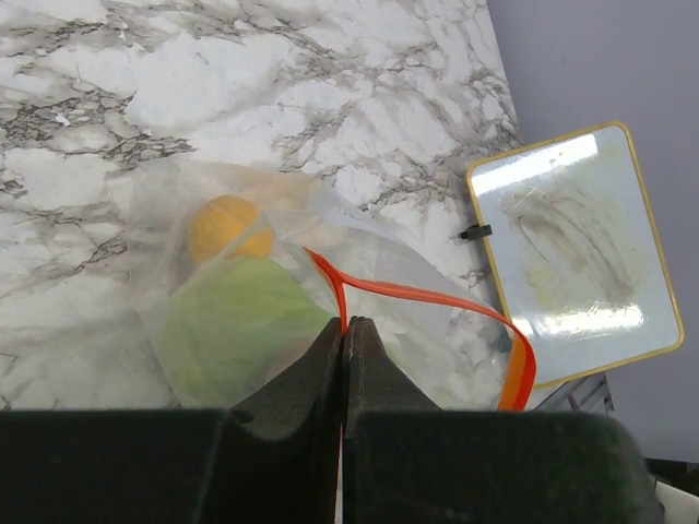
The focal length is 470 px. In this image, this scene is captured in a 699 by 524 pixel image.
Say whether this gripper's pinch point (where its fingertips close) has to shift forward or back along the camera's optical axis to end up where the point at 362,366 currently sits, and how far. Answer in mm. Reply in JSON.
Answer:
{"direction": "back", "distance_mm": 50}

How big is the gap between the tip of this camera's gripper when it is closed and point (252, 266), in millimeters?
128

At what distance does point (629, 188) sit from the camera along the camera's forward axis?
22.40 inches

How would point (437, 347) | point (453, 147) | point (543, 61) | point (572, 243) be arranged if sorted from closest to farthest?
point (437, 347) < point (572, 243) < point (453, 147) < point (543, 61)

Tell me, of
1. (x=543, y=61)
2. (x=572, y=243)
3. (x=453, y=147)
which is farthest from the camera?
(x=543, y=61)

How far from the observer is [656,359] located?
27.89 inches

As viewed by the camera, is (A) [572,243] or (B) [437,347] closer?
(B) [437,347]

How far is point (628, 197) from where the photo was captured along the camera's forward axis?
0.570 metres

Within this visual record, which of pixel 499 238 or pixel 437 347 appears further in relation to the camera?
pixel 499 238

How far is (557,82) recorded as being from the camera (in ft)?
2.425

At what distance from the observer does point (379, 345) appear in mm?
116

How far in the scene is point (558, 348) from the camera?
1.914 ft

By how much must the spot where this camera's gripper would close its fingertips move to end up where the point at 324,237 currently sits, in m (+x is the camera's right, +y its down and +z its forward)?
(-0.022, -0.043, 0.300)

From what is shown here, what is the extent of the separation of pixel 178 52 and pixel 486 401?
1.617 ft

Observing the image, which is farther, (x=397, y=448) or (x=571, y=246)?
(x=571, y=246)

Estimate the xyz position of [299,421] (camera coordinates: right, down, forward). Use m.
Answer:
(-0.007, 0.023, 0.069)

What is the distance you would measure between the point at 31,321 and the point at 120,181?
11.0cm

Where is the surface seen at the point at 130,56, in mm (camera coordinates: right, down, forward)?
(-165, -156, 365)

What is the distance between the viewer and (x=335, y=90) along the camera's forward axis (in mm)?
498

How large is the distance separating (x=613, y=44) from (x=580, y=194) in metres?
0.271

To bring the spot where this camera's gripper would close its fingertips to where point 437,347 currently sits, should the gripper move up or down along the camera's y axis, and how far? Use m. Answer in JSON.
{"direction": "down", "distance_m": 0.076}

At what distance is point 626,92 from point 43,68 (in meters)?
0.709

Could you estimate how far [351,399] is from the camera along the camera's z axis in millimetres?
84

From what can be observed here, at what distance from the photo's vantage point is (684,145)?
24.73 inches

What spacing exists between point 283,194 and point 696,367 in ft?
2.152

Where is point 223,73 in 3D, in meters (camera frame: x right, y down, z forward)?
(-0.109, -0.163, 0.415)

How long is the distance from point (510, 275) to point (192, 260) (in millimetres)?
394
